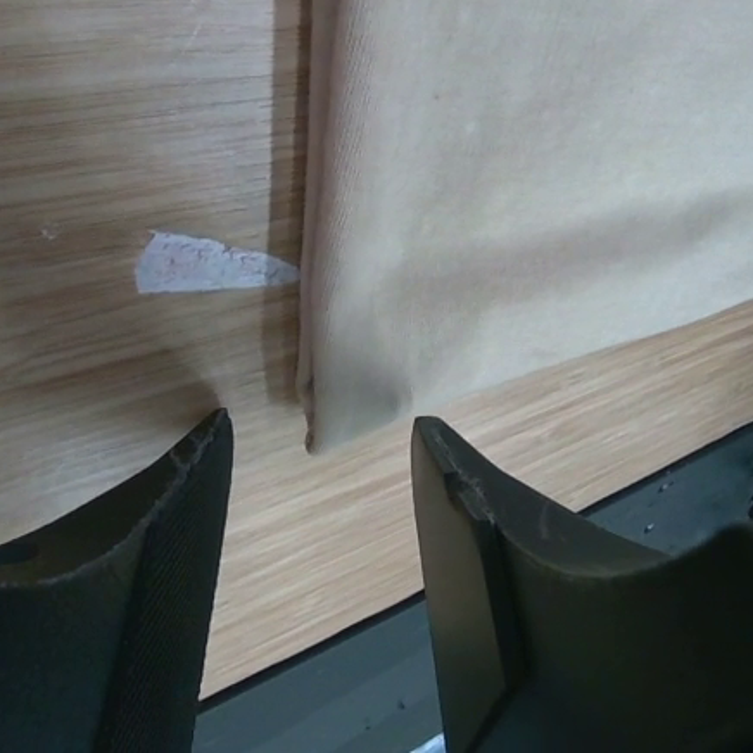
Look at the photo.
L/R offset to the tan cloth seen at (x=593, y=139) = 62 mm to the right
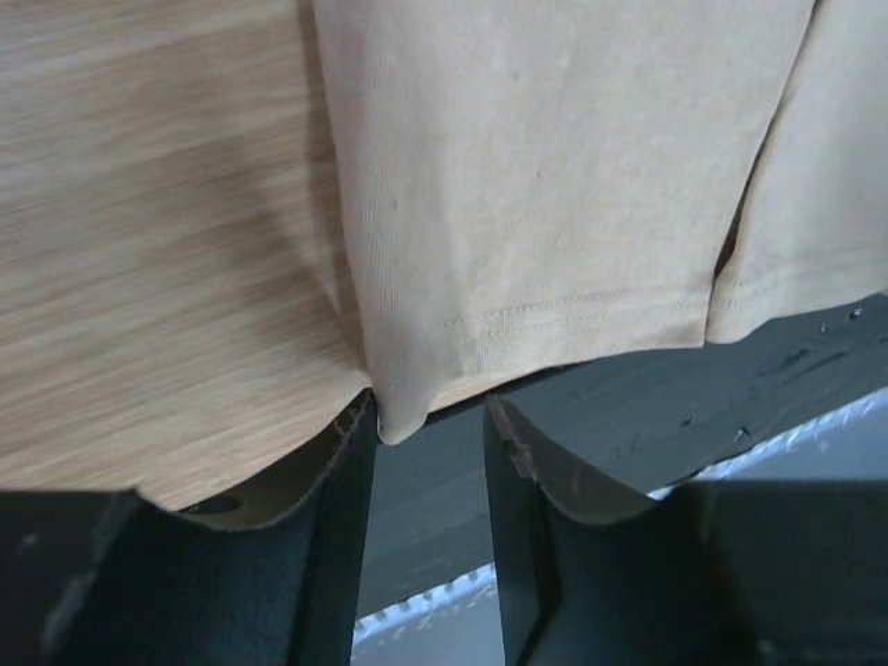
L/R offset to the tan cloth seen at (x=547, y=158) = 28 mm to the right
